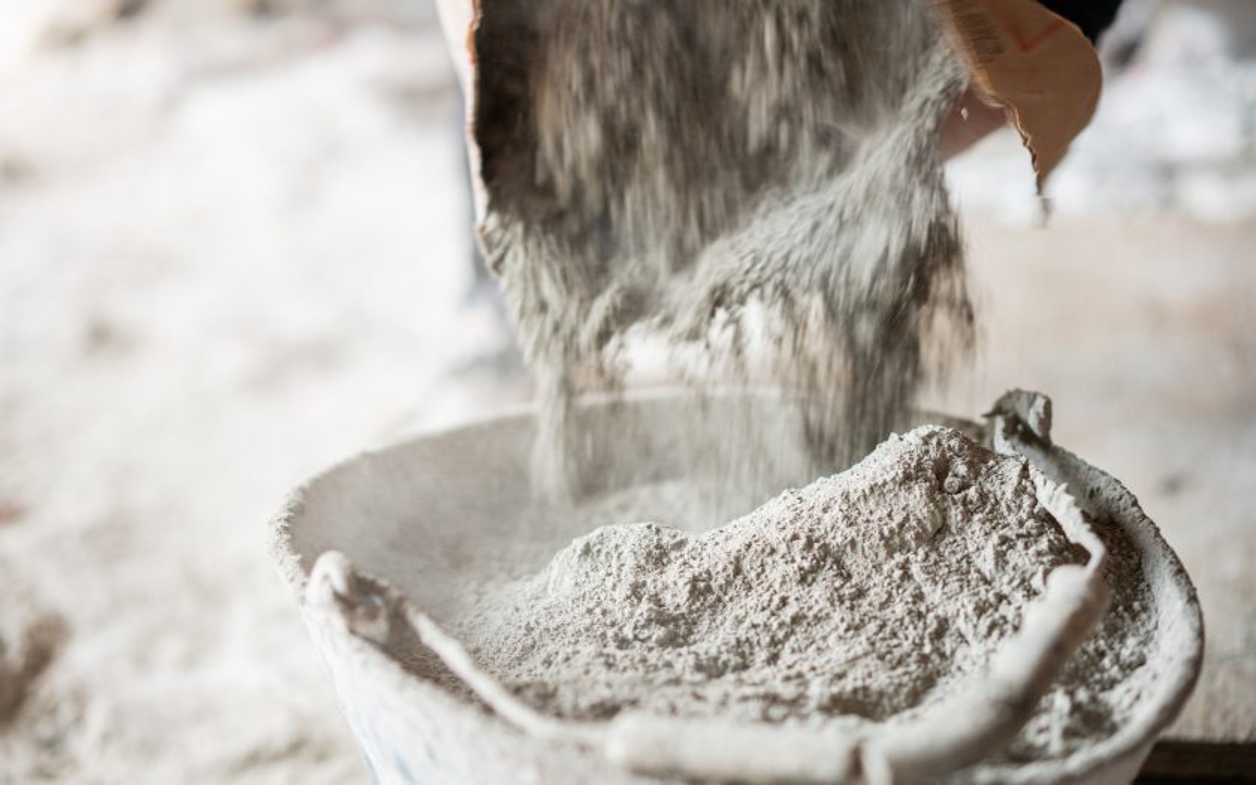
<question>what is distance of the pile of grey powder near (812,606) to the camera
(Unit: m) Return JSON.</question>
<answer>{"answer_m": 0.562}</answer>
